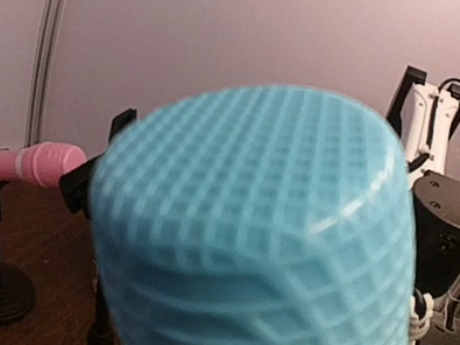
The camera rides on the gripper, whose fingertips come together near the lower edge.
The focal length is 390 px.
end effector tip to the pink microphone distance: 0.309 m.
